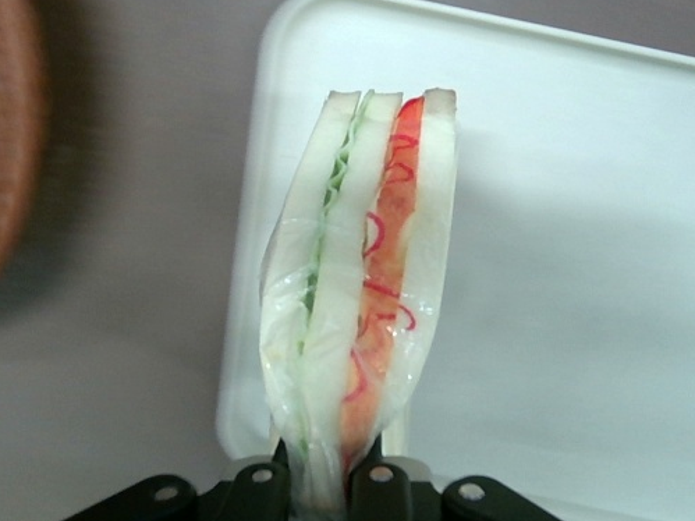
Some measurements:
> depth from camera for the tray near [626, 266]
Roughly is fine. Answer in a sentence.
That's 267 mm.
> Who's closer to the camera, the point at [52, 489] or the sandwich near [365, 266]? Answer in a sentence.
It looks like the sandwich near [365, 266] is nearer.
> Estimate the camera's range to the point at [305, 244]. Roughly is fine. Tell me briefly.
Depth: 141 mm.
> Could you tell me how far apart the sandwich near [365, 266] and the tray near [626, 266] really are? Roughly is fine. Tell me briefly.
roughly 190 mm
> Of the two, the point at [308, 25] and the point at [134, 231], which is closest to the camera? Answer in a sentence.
The point at [308, 25] is closest.
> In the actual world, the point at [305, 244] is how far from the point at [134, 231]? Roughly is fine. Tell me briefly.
roughly 185 mm
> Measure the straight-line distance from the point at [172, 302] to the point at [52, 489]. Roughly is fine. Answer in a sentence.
My estimate is 164 mm.
